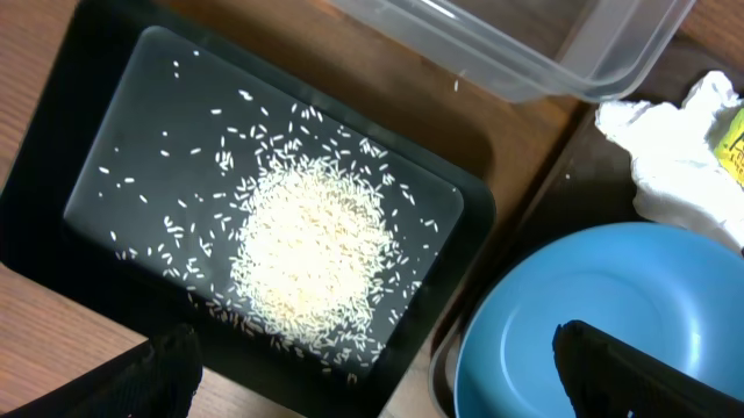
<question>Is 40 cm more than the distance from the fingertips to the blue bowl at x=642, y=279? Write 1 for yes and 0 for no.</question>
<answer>1</answer>
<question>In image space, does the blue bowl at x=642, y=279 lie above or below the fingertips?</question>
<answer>above</answer>
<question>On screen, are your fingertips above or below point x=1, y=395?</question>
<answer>above</answer>
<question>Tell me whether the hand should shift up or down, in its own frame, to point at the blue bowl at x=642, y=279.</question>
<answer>down</answer>
